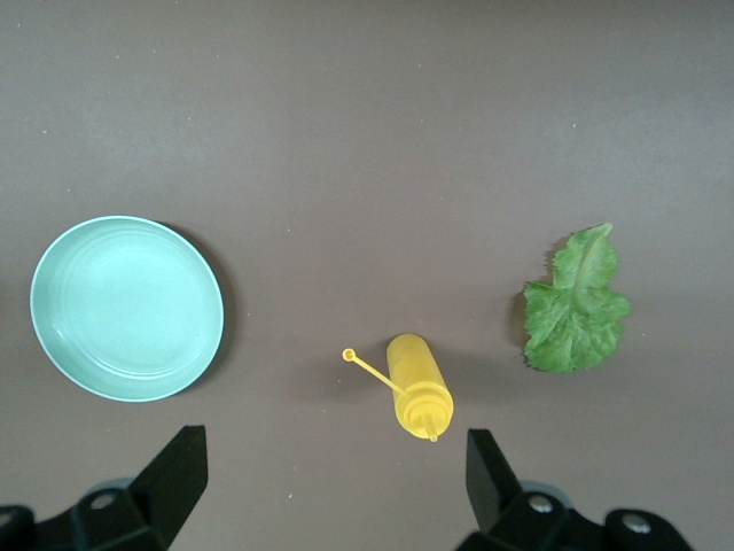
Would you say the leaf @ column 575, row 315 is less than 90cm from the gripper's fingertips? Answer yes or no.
Yes.

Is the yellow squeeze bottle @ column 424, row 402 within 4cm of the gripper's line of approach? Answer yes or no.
No.

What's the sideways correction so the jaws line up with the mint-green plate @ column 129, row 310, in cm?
24.7cm left.

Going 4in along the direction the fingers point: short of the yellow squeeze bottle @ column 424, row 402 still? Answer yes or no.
Yes.

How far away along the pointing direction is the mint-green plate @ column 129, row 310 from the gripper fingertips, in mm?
316mm.

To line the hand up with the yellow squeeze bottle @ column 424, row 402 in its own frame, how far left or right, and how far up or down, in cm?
5.6cm right, 6.0cm down.

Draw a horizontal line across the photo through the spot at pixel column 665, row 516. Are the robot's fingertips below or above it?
Above.

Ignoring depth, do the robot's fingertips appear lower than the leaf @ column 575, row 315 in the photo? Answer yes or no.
Yes.

